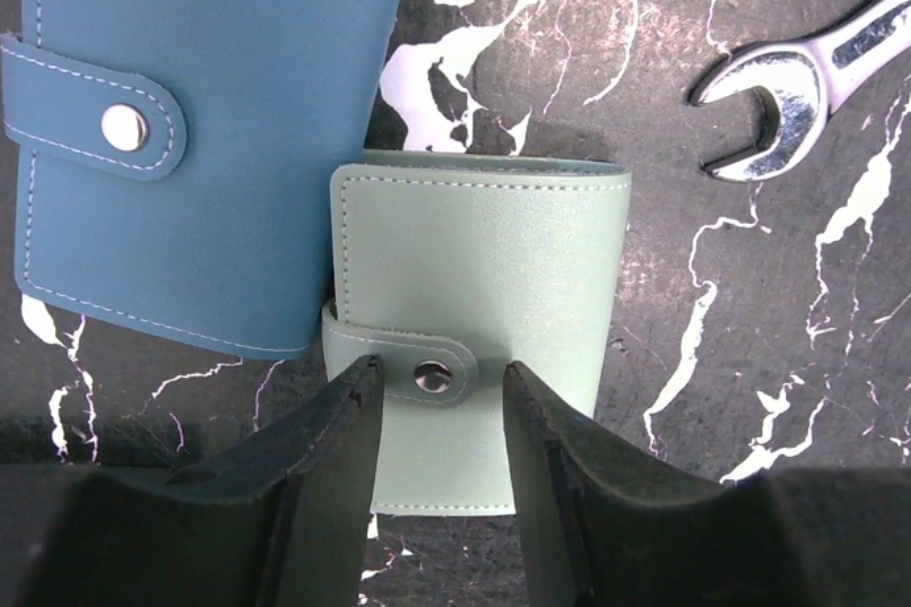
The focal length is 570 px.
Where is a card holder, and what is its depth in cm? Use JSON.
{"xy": [477, 244], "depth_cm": 13.5}
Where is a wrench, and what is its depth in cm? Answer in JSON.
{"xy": [806, 73], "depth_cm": 14.2}
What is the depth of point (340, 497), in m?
0.09
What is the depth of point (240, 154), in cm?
12.7
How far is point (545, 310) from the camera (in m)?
0.14
